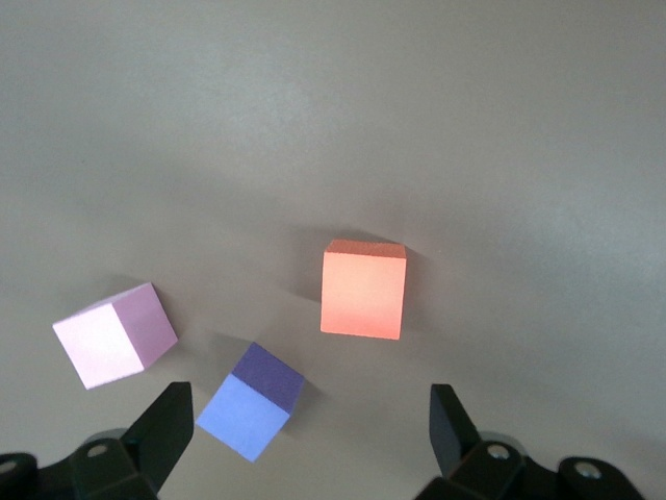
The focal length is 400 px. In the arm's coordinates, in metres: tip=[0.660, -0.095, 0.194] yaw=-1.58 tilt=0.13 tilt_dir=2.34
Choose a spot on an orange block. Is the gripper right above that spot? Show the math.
Orange block: pixel (364, 271)
Spot straight below the gripper: (339, 305)
Error right in the image ≈ 0.019 m
Error up in the image ≈ 0.026 m
Image right, in the arm's axes = (cos(yaw), sin(yaw)) = (cos(-1.58), sin(-1.58)) = (-0.009, -1.000)
Image up, in the arm's axes = (-sin(yaw), cos(yaw)) = (1.000, -0.009)
Move = error right × image right + error up × image up = 0.019 × (-0.009, -1.000) + 0.026 × (1.000, -0.009) = (0.026, -0.019) m
Target = tip + move = (0.660, -0.095) + (0.026, -0.019) = (0.686, -0.114) m
Length of the move = √(0.026² + (-0.019)²) = 0.032 m
Lined up (within 0.02 m)? 0.032 ≥ 0.02, so no
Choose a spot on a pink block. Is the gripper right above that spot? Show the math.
Pink block: pixel (119, 335)
Spot straight below the gripper: (339, 305)
Error right in the image ≈ -0.180 m
Error up in the image ≈ -0.029 m
Image right, in the arm's axes = (cos(yaw), sin(yaw)) = (cos(-1.58), sin(-1.58)) = (-0.009, -1.000)
Image up, in the arm's axes = (-sin(yaw), cos(yaw)) = (1.000, -0.009)
Move = error right × image right + error up × image up = -0.180 × (-0.009, -1.000) + (-0.029) × (1.000, -0.009) = (-0.027, 0.180) m
Target = tip + move = (0.660, -0.095) + (-0.027, 0.180) = (0.633, 0.085) m
Length of the move = √((-0.027)² + 0.180²) = 0.182 m
Lined up (within 0.02 m)? 0.182 ≥ 0.02, so no
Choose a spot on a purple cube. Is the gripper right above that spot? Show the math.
Purple cube: pixel (253, 403)
Spot straight below the gripper: (339, 305)
Error right in the image ≈ -0.072 m
Error up in the image ≈ -0.085 m
Image right, in the arm's axes = (cos(yaw), sin(yaw)) = (cos(-1.58), sin(-1.58)) = (-0.009, -1.000)
Image up, in the arm's axes = (-sin(yaw), cos(yaw)) = (1.000, -0.009)
Move = error right × image right + error up × image up = -0.072 × (-0.009, -1.000) + (-0.085) × (1.000, -0.009) = (-0.084, 0.073) m
Target = tip + move = (0.660, -0.095) + (-0.084, 0.073) = (0.576, -0.022) m
Length of the move = √((-0.084)² + 0.073²) = 0.111 m
Lined up (within 0.02 m)? 0.111 ≥ 0.02, so no
